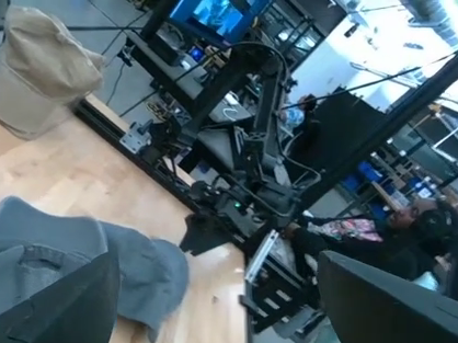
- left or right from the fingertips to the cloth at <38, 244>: left
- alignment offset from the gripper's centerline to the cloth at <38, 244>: 20.8 centimeters to the left and 16.8 centimeters down
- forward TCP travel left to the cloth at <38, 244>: 34.0 centimeters
